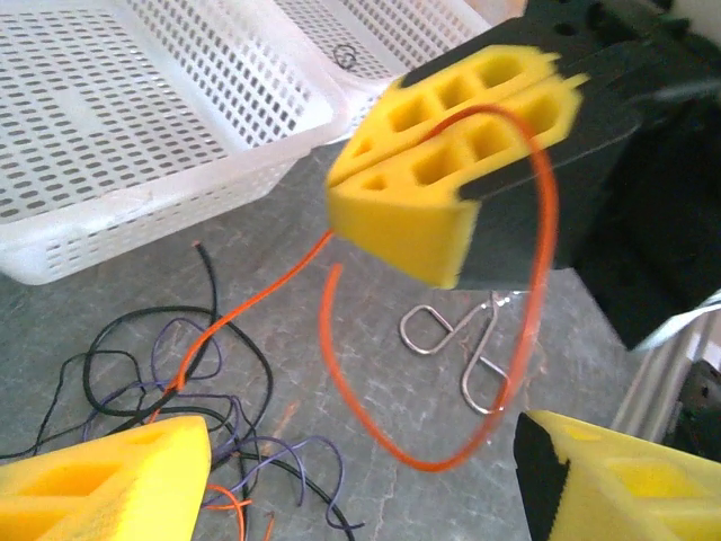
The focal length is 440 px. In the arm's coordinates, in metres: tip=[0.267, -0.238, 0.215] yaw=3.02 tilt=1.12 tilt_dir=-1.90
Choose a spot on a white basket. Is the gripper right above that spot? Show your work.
White basket: pixel (153, 115)
Going straight down, the gripper lands at: (226, 529)
Error right in the image ≈ -0.116 m
Error up in the image ≈ 0.302 m
Image right, in the arm's axes = (cos(yaw), sin(yaw)) = (cos(3.02), sin(3.02)) = (-0.993, 0.121)
Image up, in the arm's axes = (-sin(yaw), cos(yaw)) = (-0.121, -0.993)
Move = error right · image right + error up · image up = -0.116 · (-0.993, 0.121) + 0.302 · (-0.121, -0.993) = (0.079, -0.314) m
Target = tip + move = (0.267, -0.238) + (0.079, -0.314) = (0.346, -0.552) m
Length of the move = √(0.079² + (-0.314)²) = 0.324 m
Lined up (within 0.02 m)? 0.324 ≥ 0.02, so no
